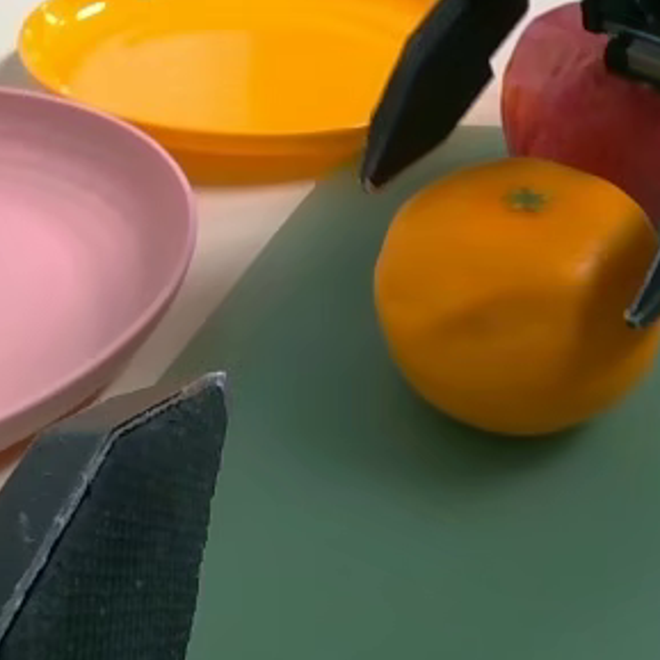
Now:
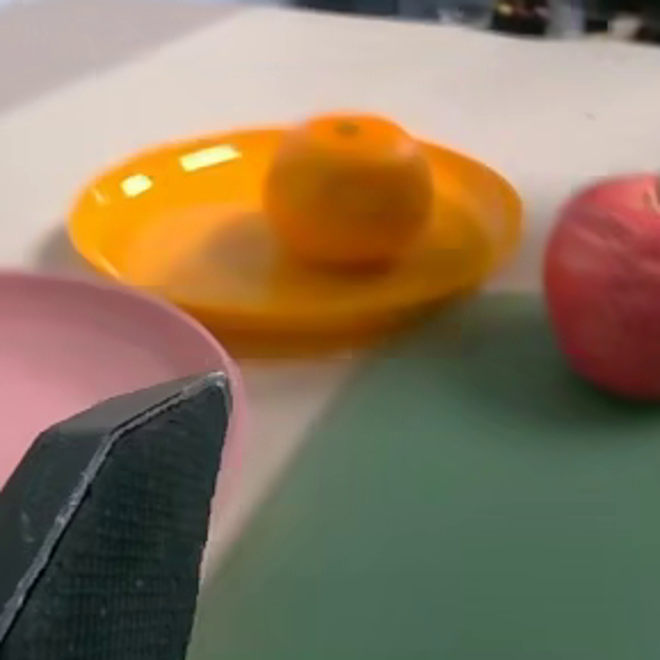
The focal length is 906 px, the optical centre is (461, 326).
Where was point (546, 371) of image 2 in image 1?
hidden
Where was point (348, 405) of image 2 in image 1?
[303, 225]
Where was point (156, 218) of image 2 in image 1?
[109, 39]
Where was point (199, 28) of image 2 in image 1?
out of view
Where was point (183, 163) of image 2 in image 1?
out of view
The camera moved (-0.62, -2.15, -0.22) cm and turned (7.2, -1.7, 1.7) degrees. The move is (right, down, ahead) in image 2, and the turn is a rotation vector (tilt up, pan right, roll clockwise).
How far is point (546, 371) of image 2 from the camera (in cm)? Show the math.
Same point in image 1: hidden, so can't triangulate
Estimated depth ≈ 33.3 cm
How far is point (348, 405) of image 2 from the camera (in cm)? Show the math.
Same point in image 1: (303, 225)
Lens distortion: small
Corrected for the turn = (303, 225) rotated by (-7.2, 1.7, -1.7) degrees = (330, 344)
Shift in y = 344 - 405 = -61 px
Pixels from centre = 344 - 326 = 18 px
Depth = (focal length · move down - pixels from centre · move ahead) / shift = (906 · (-2.15) - 18 · (-0.22)) / (-61) = (-1947.9 - (-3.96)) / (-61) = -1943.94 / (-61) = 31.9 cm
